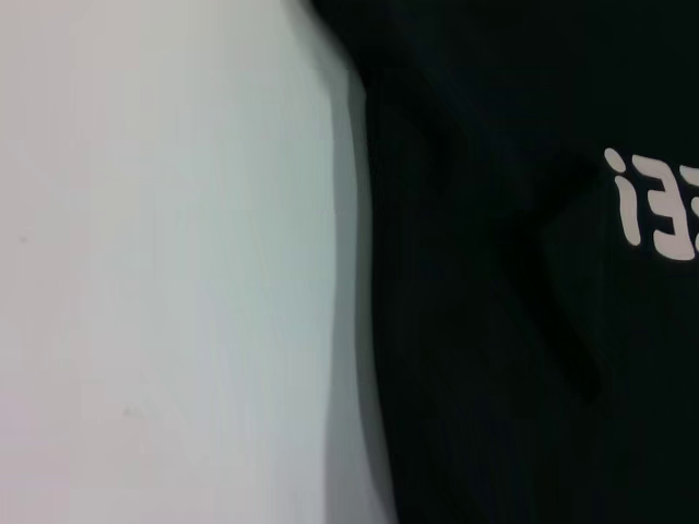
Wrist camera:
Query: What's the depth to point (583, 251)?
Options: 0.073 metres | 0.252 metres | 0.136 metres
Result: 0.252 metres
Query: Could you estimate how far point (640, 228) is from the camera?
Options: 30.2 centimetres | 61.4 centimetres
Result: 30.2 centimetres
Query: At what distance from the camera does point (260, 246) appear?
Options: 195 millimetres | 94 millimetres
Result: 195 millimetres
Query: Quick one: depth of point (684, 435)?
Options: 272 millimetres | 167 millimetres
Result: 272 millimetres
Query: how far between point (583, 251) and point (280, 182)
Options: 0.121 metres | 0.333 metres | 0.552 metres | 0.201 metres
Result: 0.121 metres
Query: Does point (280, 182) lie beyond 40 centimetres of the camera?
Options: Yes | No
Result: No
